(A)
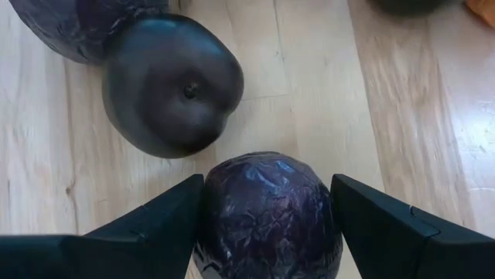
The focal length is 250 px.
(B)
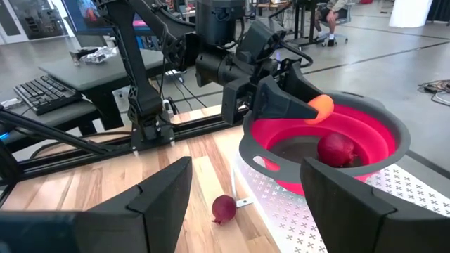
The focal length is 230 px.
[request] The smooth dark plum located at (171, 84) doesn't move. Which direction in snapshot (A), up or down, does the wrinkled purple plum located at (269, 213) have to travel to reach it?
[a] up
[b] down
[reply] [a] up
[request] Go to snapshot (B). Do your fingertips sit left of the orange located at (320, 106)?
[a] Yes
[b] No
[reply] [a] Yes
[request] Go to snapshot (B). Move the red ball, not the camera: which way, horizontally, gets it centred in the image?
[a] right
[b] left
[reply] [b] left
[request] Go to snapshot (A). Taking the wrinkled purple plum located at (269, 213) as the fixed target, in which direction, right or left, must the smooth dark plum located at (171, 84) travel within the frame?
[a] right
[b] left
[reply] [a] right
